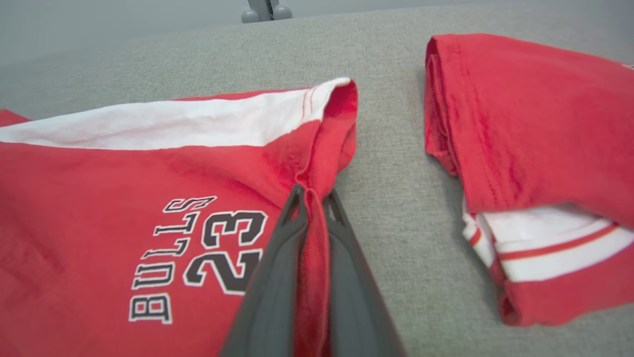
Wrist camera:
Where along the depth axis is the surface at <520, 144>, counting from the camera?
Answer: Maybe 116 mm.
Please tell me the depth of the surface at <268, 47> as seen from the camera.
Answer: Approximately 232 mm.
For this image, determine the depth of the surface at <162, 187>.
Answer: Looks like 139 mm.
how far the surface at <243, 33> from the surface at <206, 147>
Answer: roughly 174 mm
Need depth of the surface at <206, 147> from the camera.
Answer: It's 143 mm away.
Report the depth value at the surface at <243, 158>.
Answer: The surface at <243, 158> sits about 131 mm away.
